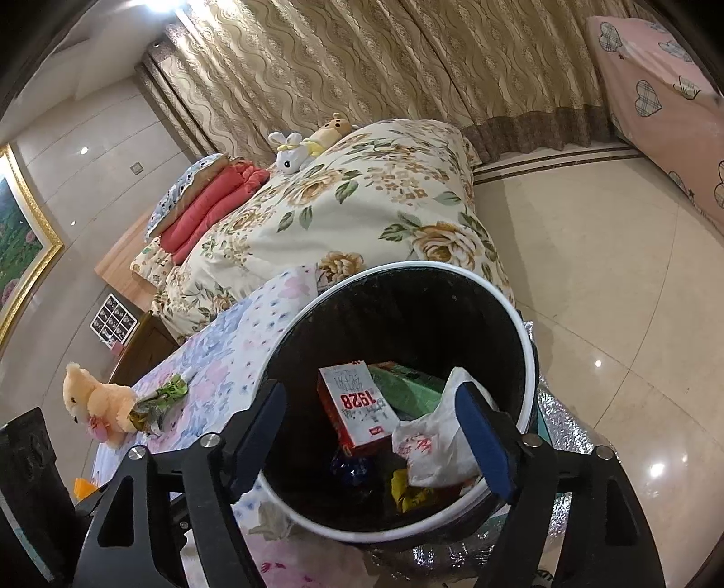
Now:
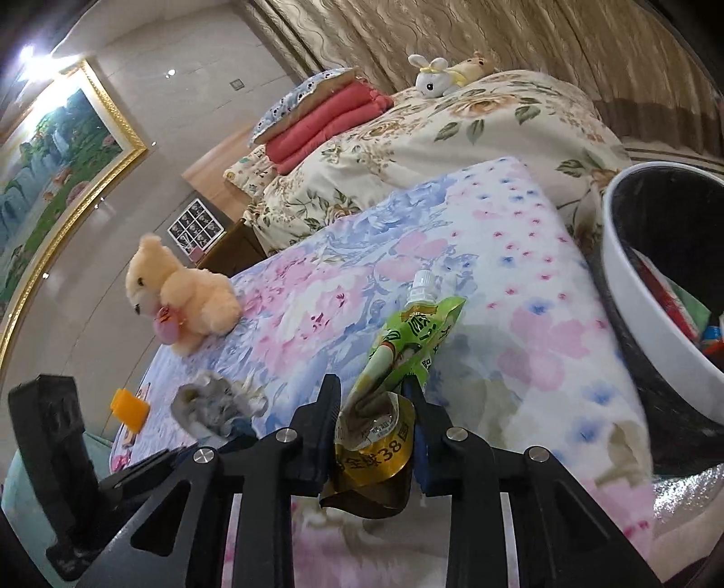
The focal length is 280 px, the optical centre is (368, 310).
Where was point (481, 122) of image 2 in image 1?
[309, 209]
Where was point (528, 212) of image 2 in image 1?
[269, 340]
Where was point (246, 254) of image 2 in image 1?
[158, 343]
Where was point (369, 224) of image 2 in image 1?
[202, 345]
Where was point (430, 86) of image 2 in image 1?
[287, 164]
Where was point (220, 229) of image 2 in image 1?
[134, 321]
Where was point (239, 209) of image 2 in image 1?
[147, 299]
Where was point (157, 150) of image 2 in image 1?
[71, 245]
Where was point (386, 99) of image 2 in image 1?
[260, 175]
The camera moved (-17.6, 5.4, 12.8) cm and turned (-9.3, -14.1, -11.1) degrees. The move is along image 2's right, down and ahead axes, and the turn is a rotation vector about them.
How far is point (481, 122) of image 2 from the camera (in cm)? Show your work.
Same point in image 1: (309, 209)
Lens distortion: too large to triangulate
Depth ≈ 46.6 cm
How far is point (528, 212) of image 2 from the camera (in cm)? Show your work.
Same point in image 1: (269, 340)
Lens distortion: too large to triangulate
Depth ≈ 20.6 cm
